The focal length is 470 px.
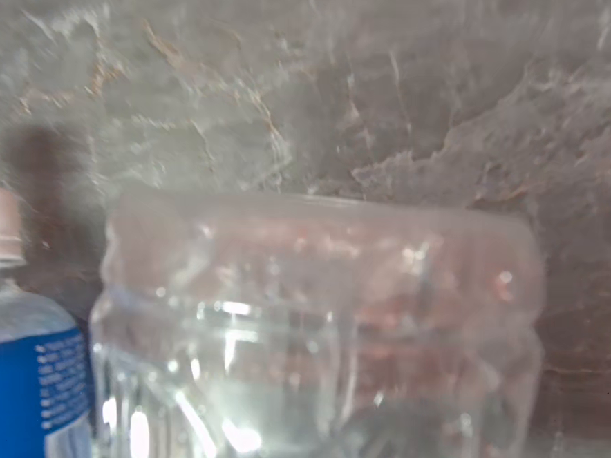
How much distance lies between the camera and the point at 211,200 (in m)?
0.162

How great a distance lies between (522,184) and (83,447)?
0.154m

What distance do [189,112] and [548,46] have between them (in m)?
0.119

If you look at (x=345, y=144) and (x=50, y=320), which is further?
(x=345, y=144)

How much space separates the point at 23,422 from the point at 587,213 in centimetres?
17.0

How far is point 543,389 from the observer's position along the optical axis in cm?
14.8

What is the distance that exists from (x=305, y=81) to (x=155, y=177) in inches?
2.46

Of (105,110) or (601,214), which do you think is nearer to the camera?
(601,214)

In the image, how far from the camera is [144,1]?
168 millimetres

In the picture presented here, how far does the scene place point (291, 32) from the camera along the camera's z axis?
16.1cm

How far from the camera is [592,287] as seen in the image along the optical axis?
0.482ft

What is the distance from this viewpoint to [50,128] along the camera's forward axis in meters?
0.172

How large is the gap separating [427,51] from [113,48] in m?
0.113

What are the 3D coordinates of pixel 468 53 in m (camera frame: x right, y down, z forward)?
(0.052, -0.053, 0.153)

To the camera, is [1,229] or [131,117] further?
[131,117]

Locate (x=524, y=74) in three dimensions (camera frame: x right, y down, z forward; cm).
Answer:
(6.8, -4.6, 15.1)

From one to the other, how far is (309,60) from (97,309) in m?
0.112

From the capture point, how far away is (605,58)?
0.148 metres

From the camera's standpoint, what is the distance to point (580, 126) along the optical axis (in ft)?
0.486

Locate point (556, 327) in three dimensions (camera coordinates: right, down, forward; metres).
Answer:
(0.076, 0.028, 0.148)

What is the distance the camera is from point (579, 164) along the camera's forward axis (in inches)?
5.83
